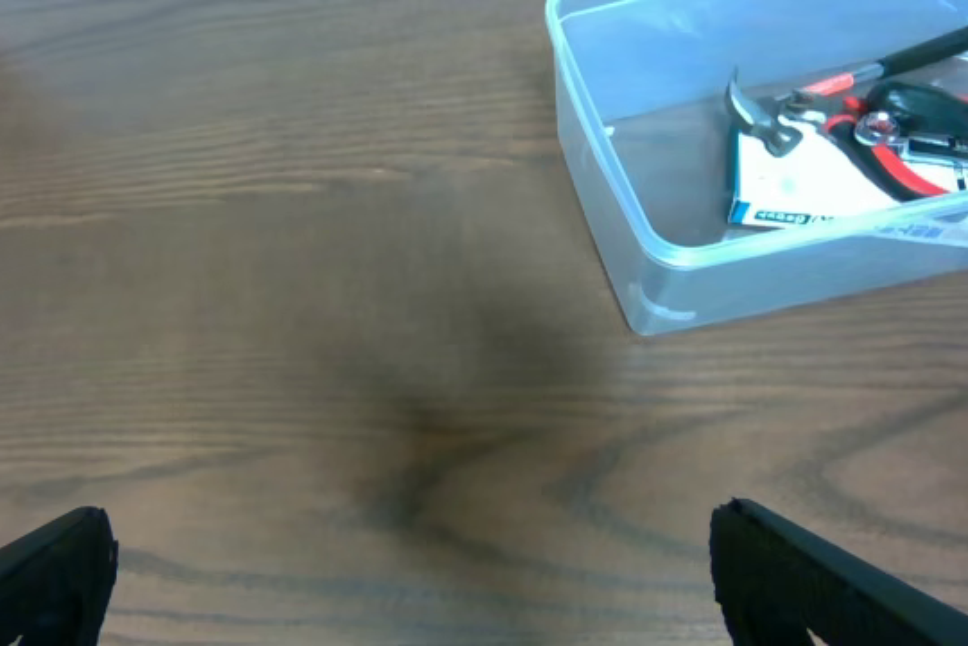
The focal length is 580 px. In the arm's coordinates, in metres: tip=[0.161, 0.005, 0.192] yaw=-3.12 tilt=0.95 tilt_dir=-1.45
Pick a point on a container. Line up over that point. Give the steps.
Container: at (648, 52)
Where the gripper would land: (486, 596)
Error right in the picture ≈ 0.113 m
Error up in the picture ≈ 0.299 m
Picture right, in the arm's axes = (cos(yaw), sin(yaw)) = (cos(-3.12), sin(-3.12)) = (-1.000, -0.022)
Picture up, in the arm's axes = (-sin(yaw), cos(yaw)) = (0.022, -1.000)
Move = error right * picture right + error up * picture up = 0.113 * (-1.000, -0.022) + 0.299 * (0.022, -1.000) = (-0.106, -0.301) m
New position = tip + move = (0.161, 0.005) + (-0.106, -0.301) = (0.055, -0.296) m
Length of the move = sqrt((-0.106)^2 + (-0.301)^2) = 0.319 m
Lined up before the move (within 0.02 m)? 0.319 >= 0.02, so no
